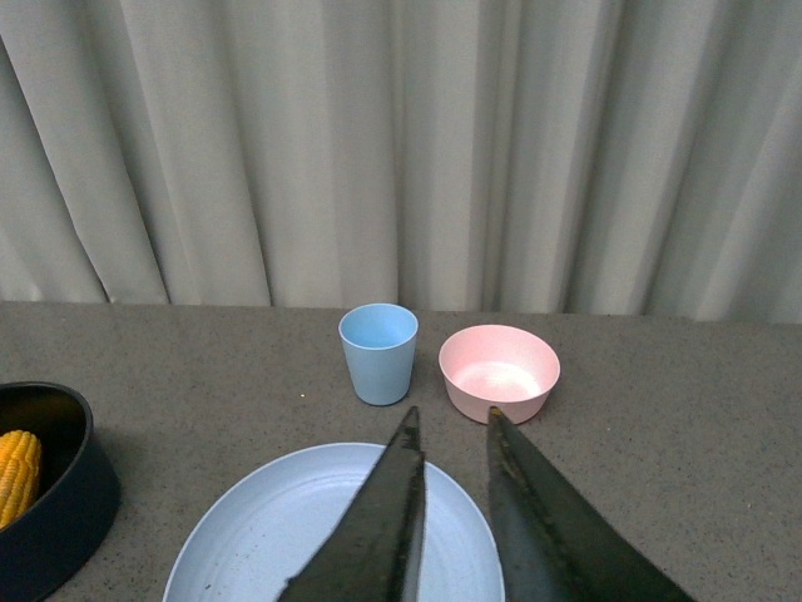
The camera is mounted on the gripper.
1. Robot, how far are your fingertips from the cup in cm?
approximately 42.8 centimeters
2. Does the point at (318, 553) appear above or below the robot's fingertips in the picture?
below
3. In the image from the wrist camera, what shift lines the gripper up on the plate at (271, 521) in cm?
11.0 centimeters to the left, then 26.8 centimeters down
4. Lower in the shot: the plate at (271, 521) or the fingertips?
the plate at (271, 521)
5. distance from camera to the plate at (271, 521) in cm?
approximately 38.6 centimeters
